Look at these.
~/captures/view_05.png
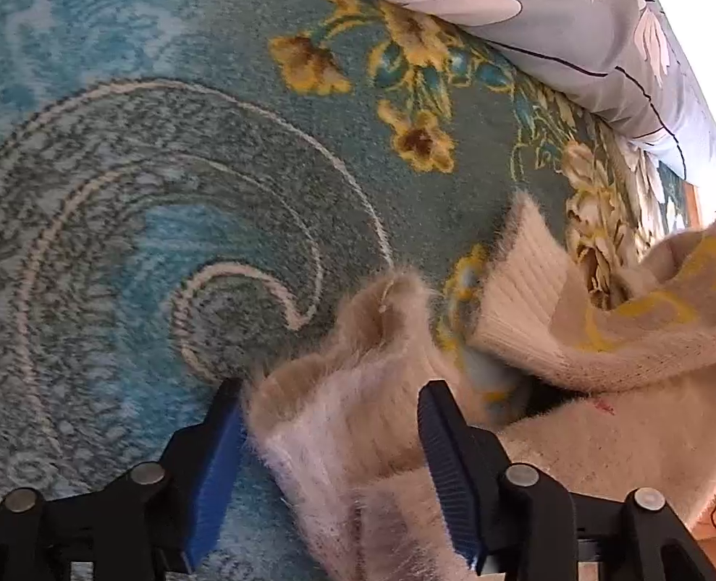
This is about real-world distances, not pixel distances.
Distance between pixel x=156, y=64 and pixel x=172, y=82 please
0.8 cm.

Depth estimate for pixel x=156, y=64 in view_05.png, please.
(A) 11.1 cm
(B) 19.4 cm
A

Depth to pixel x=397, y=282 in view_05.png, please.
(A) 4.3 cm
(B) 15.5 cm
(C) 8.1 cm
B

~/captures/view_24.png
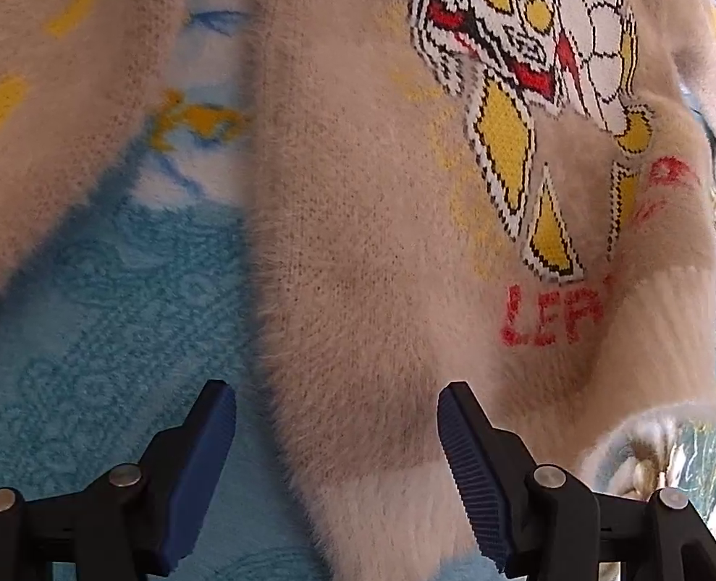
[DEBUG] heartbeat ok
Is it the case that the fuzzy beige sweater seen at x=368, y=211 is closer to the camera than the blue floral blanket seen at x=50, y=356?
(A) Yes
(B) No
B

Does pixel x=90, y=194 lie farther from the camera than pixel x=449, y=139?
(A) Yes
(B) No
B

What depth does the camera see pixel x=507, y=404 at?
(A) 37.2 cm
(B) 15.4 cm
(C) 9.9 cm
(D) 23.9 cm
B

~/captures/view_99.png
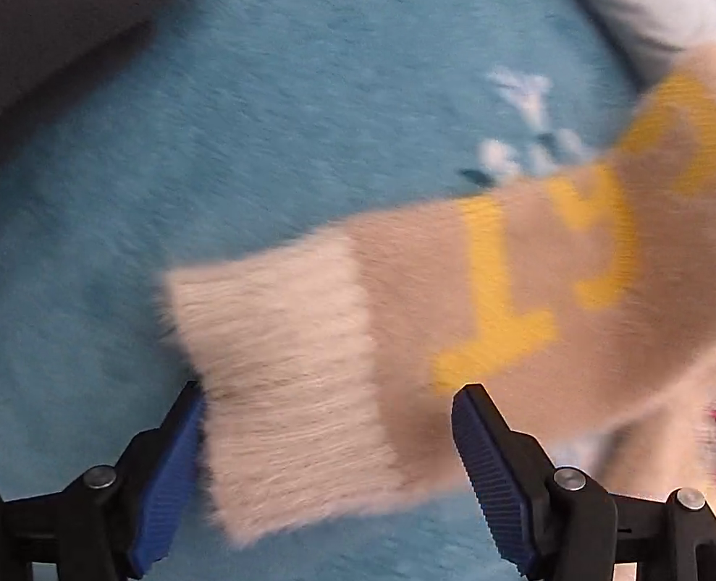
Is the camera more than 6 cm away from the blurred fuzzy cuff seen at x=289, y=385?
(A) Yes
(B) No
A

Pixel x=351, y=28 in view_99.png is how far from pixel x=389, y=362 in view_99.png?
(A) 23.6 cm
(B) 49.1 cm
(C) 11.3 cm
C

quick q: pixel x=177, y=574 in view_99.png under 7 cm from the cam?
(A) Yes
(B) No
B

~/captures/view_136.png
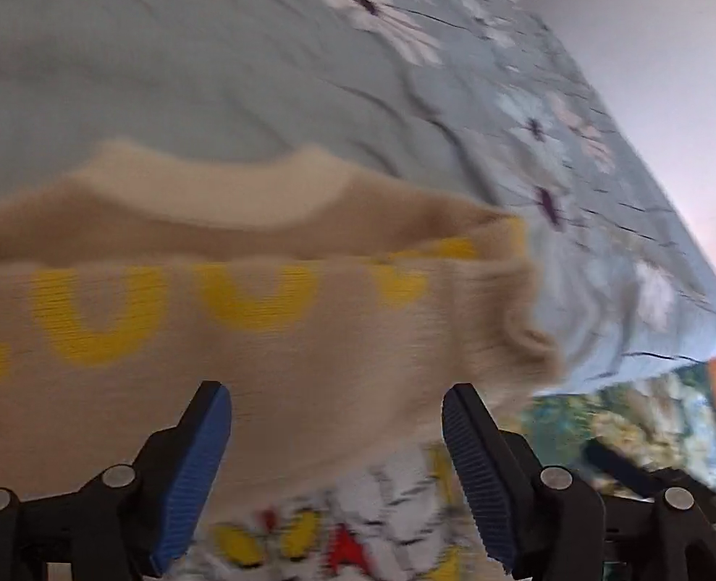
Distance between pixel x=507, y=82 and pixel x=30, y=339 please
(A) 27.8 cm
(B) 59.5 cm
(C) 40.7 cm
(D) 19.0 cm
B

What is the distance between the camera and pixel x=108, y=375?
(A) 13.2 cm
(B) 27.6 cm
A

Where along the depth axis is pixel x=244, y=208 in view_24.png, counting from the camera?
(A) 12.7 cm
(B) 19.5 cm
A

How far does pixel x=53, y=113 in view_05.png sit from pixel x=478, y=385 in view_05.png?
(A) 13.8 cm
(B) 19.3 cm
B

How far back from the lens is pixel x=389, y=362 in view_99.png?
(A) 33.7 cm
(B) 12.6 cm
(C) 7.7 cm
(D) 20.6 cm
B

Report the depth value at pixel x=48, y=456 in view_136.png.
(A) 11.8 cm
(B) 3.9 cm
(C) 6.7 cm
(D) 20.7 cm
A

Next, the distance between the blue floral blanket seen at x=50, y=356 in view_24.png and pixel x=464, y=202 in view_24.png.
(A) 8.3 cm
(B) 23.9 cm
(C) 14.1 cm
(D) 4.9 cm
C

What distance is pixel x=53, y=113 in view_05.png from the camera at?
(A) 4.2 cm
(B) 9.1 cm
B

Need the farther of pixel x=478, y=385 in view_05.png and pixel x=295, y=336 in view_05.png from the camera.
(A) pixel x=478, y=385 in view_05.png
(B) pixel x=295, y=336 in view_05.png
A

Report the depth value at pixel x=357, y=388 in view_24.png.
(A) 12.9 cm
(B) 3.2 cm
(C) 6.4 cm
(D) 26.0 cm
A

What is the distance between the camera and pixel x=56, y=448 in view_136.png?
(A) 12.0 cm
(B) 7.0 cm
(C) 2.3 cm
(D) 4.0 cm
A

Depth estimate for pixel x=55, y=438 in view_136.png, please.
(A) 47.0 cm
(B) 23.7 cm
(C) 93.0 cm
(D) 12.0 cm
D

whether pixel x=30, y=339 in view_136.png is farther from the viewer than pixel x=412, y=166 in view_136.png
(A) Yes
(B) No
B

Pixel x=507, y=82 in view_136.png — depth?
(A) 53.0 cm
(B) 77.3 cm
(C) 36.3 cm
A

